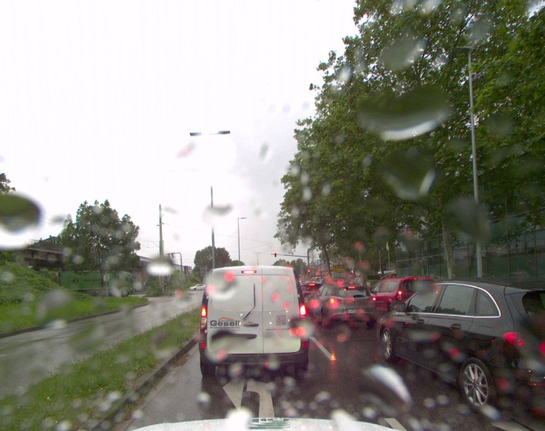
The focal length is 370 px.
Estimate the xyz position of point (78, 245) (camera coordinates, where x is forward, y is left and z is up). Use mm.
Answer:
(30204, 16363, -2512)

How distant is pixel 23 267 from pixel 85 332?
27.8 metres

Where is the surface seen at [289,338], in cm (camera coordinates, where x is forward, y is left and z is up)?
(538, -24, -183)

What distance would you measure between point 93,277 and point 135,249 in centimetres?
2107

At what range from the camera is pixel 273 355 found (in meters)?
5.23

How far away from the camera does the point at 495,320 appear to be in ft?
13.1

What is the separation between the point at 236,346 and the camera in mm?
5285

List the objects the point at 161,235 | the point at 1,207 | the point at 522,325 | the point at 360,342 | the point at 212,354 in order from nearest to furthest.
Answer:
the point at 522,325, the point at 212,354, the point at 360,342, the point at 1,207, the point at 161,235

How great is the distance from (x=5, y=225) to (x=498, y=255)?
47.8 metres

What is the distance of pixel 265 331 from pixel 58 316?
17004 millimetres

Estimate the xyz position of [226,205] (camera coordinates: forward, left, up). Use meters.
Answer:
(5.71, 0.72, 0.14)

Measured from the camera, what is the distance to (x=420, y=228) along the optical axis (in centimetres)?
3011

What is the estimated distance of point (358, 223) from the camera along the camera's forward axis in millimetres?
30183

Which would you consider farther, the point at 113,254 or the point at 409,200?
the point at 113,254

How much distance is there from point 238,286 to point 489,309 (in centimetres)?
328

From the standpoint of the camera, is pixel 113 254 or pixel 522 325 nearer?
pixel 522 325

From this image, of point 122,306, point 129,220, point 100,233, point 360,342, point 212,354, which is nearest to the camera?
point 212,354

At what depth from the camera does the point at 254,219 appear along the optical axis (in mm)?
5637

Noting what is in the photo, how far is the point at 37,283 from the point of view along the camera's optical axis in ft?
98.1

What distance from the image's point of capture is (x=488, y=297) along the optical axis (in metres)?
4.26

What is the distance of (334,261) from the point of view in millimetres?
43626

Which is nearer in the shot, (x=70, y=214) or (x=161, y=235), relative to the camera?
(x=70, y=214)

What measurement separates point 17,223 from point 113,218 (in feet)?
45.1
